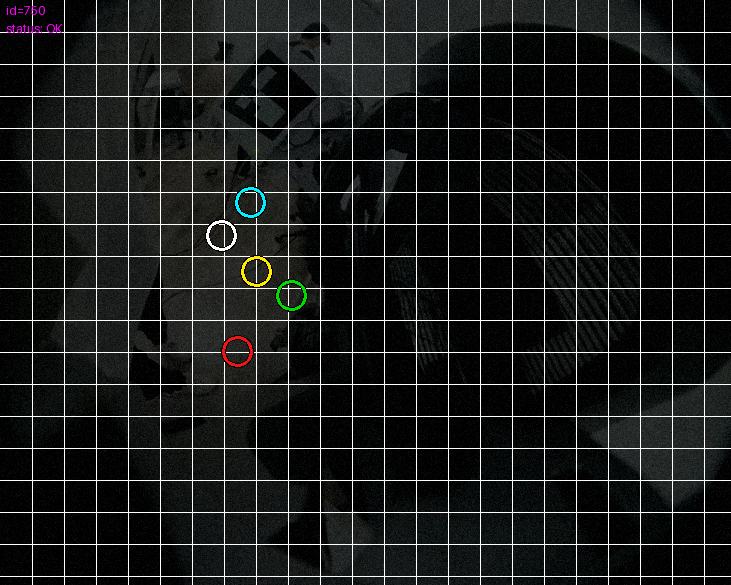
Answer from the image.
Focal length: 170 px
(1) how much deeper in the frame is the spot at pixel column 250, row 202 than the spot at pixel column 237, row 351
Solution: 51.1 centimeters
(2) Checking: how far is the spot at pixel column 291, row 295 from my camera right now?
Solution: 113.9 centimeters
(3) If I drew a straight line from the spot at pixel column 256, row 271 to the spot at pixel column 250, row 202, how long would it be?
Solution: 74.5 centimeters
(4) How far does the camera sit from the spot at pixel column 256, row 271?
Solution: 104.5 centimeters
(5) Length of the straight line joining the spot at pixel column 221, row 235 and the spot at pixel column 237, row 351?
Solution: 80.8 centimeters
